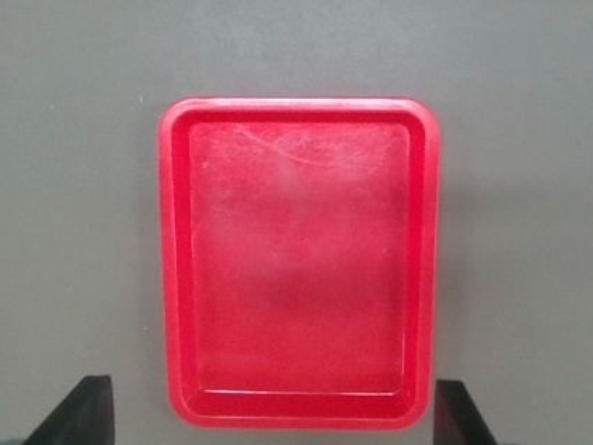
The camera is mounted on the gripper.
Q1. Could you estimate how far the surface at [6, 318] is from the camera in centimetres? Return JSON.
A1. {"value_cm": 59.7}

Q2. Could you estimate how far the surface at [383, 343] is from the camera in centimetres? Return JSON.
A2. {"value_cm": 57.7}

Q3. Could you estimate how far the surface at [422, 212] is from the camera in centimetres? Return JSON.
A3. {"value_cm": 52.6}

